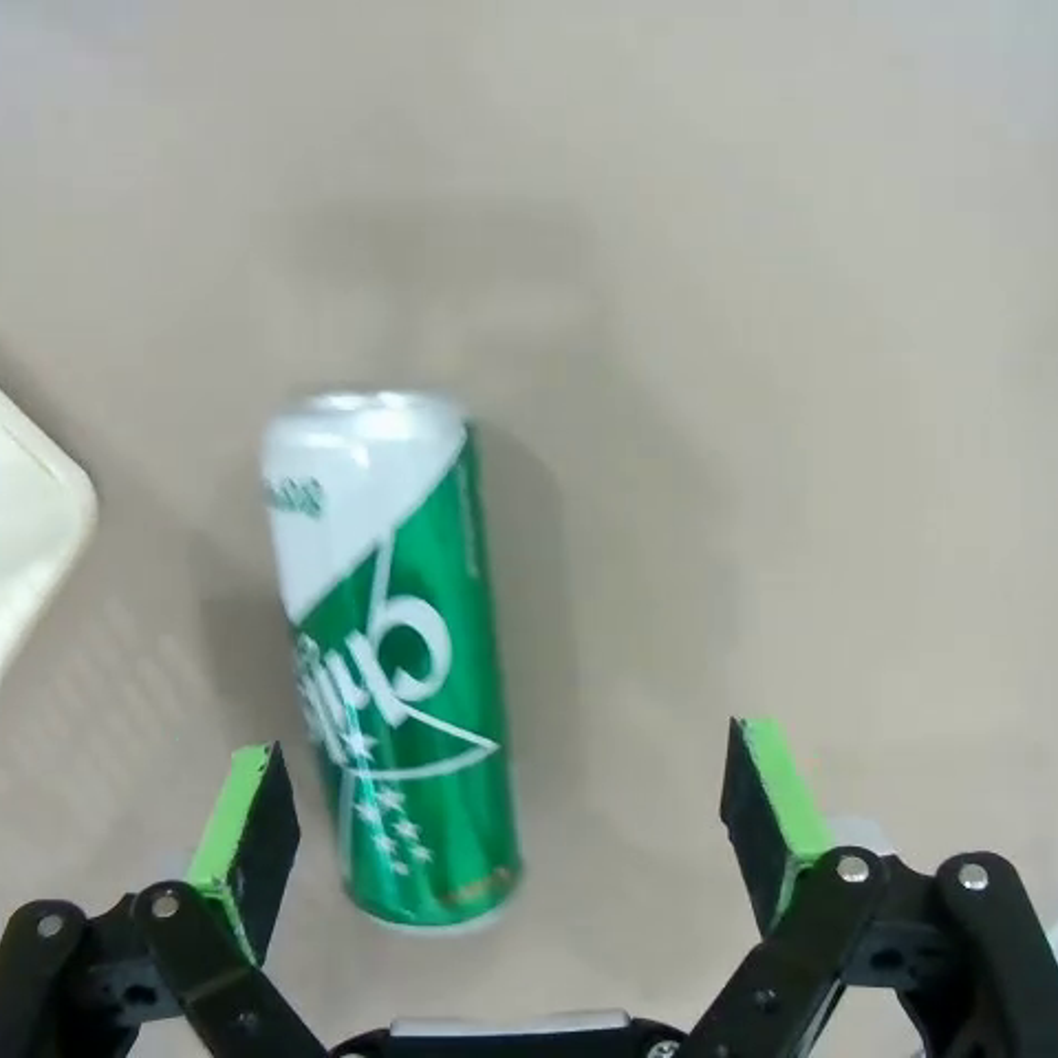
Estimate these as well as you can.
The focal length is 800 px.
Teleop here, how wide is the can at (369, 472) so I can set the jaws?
Best guess: 48 mm.

